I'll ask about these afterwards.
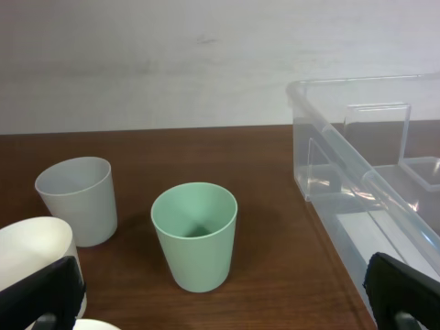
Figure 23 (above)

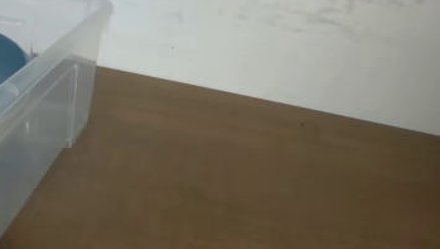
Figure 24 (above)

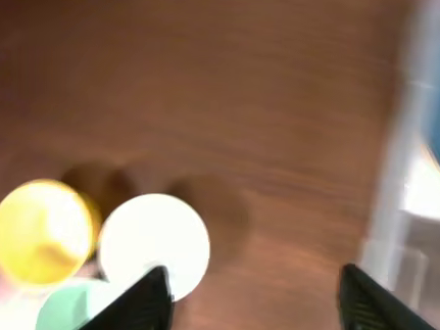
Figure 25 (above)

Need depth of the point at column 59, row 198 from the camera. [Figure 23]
29.1 centimeters
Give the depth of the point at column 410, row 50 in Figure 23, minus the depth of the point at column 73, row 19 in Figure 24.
12.6 centimeters
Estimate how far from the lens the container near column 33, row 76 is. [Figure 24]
25.4 centimeters
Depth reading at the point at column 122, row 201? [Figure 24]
36.6 centimeters
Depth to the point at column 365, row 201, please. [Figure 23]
21.0 centimeters
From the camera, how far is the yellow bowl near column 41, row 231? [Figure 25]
44.6 centimeters
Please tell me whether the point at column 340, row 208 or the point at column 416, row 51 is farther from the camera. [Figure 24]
the point at column 416, row 51
